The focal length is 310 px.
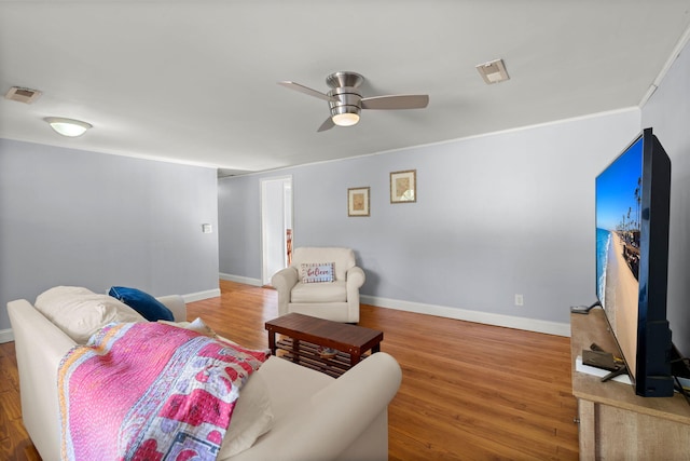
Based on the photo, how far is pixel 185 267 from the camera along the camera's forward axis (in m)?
4.89

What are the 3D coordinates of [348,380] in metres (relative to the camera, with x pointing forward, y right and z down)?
(1.13, 0.01, 0.55)

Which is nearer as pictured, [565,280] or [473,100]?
[473,100]

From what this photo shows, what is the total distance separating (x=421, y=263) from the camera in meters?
4.09

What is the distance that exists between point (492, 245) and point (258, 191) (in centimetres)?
426

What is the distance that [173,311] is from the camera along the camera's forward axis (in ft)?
7.87

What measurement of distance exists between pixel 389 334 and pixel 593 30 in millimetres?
2903

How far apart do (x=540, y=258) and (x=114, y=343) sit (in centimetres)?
361

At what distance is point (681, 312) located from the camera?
69.8 inches

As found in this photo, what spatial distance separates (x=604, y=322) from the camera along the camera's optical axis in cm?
200

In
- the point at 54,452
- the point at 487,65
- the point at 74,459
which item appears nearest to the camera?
the point at 74,459

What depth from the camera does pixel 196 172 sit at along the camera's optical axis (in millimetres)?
5051

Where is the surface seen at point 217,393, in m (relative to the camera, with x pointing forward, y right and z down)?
(0.76, -0.31, 0.40)

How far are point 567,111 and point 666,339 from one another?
99.8 inches

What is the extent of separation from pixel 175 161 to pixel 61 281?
6.87ft

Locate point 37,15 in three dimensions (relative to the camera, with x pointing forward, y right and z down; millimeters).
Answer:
(1416, -1409, -982)

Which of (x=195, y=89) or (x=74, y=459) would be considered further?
(x=195, y=89)

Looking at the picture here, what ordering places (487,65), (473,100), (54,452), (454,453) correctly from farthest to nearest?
(473,100) > (487,65) > (454,453) > (54,452)

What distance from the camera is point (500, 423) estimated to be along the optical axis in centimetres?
186

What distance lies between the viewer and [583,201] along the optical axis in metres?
3.02

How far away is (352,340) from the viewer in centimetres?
213

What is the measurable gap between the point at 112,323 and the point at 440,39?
2.05 metres

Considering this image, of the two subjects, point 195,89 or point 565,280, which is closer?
point 195,89
